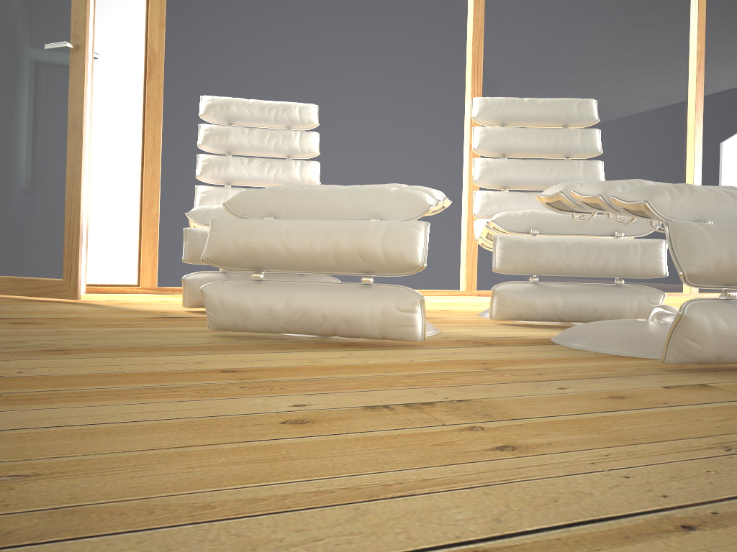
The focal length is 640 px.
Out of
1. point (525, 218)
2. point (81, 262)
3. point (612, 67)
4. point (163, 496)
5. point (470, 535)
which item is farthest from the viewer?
point (612, 67)

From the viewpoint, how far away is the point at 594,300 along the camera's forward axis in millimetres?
2087

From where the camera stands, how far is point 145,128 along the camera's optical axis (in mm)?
3214

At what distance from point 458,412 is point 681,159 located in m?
4.42

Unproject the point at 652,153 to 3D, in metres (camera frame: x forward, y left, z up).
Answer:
(4.51, -2.01, 0.73)

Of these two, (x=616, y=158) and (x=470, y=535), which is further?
(x=616, y=158)

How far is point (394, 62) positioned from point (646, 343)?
2687mm

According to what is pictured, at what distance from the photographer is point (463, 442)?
723 millimetres

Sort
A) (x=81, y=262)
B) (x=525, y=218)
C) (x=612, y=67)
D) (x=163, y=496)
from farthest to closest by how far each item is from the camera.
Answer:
(x=612, y=67), (x=81, y=262), (x=525, y=218), (x=163, y=496)

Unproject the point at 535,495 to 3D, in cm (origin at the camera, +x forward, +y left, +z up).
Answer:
(56, -15, -21)

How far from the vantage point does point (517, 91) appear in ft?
13.4

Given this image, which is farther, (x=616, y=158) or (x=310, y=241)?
(x=616, y=158)

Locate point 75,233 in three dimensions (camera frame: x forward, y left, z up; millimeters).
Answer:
(2493, 1143, 90)

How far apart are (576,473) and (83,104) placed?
242 centimetres

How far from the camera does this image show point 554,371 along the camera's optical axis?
1221mm

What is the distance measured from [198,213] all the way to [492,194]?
47.9 inches

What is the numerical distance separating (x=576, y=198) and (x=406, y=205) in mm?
425

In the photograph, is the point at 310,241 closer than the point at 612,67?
Yes

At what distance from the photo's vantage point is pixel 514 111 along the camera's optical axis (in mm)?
2858

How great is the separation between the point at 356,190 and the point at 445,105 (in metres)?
2.42

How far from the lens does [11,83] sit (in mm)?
2665

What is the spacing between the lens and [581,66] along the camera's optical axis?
4268mm

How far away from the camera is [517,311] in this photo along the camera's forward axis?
6.92 feet
